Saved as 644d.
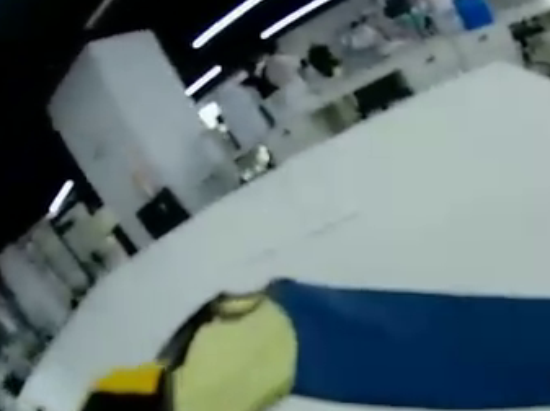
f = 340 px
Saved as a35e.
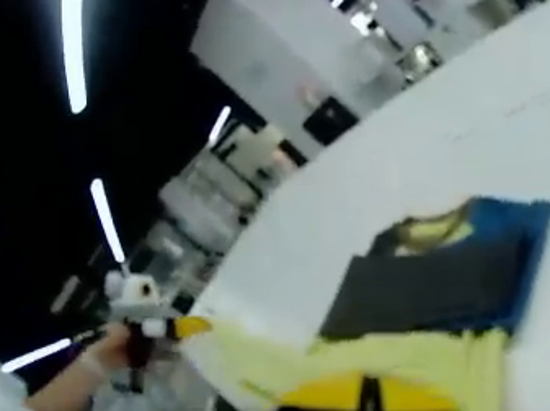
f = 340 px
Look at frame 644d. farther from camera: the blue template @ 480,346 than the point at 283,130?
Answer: No.
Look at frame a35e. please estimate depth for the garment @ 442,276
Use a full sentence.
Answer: From where the picture was taken, the garment @ 442,276 is about 0.33 meters away.
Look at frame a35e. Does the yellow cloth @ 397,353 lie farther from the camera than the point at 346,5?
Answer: No.
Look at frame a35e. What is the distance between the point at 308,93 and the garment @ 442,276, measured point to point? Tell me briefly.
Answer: Straight-line distance, the point at 308,93 to the garment @ 442,276: 2.94 meters.
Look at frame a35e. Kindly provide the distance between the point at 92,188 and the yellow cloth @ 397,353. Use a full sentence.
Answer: Measured point to point, the point at 92,188 and the yellow cloth @ 397,353 are 5.00 meters apart.
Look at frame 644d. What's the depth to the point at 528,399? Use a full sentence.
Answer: The point at 528,399 is at a depth of 0.15 meters.
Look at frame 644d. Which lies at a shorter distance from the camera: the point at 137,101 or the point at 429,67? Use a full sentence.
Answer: Comparing the point at 137,101 and the point at 429,67, the smaller distance from the camera belongs to the point at 429,67.
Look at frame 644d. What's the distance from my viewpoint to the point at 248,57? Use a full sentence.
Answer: The image puts the point at 248,57 at a depth of 6.37 meters.
